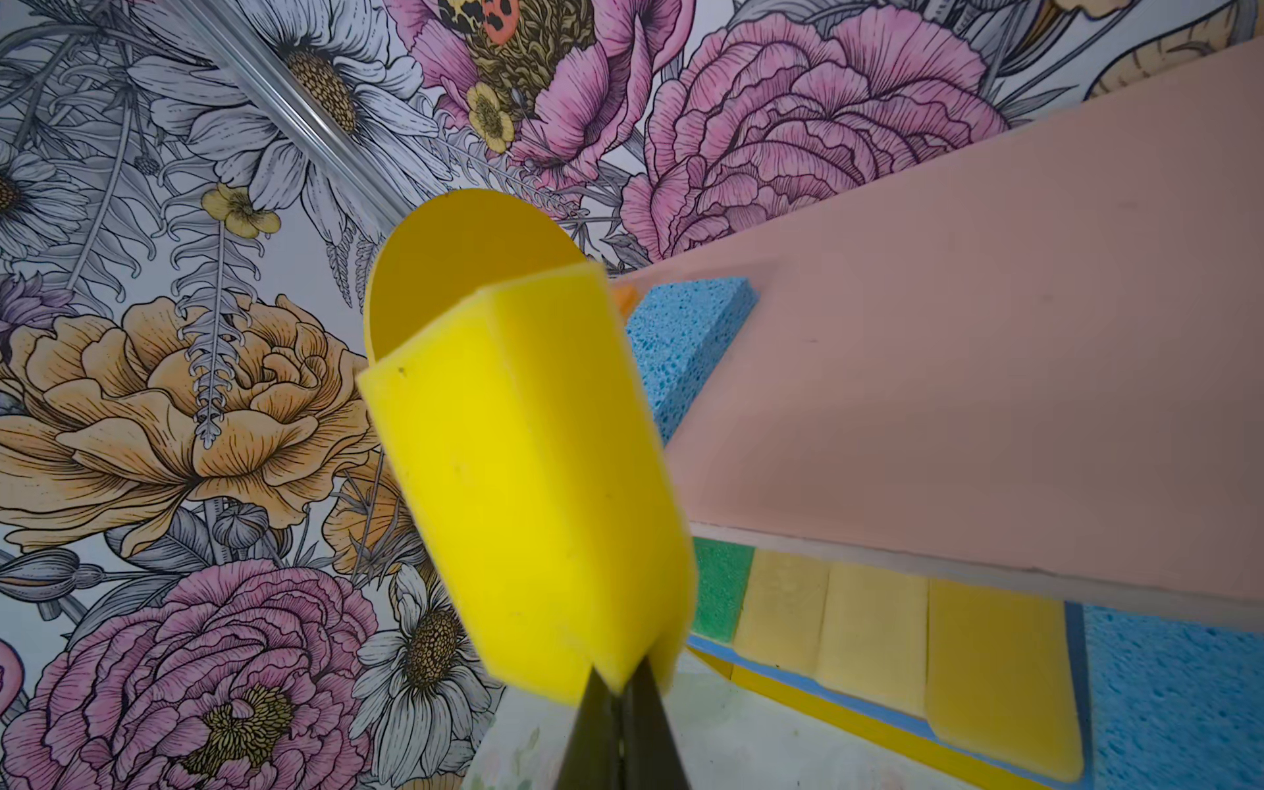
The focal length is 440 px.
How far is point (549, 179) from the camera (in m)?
0.500
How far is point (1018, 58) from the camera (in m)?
0.268
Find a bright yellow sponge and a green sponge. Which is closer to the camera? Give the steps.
Bright yellow sponge: pixel (507, 401), depth ≈ 7.6 cm
Green sponge: pixel (717, 569), depth ≈ 43.6 cm
Comparison: 7.6 < 43.6
Closer: bright yellow sponge
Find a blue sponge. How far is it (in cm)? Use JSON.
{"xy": [686, 319], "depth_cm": 23.9}
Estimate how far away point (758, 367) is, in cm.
20.8
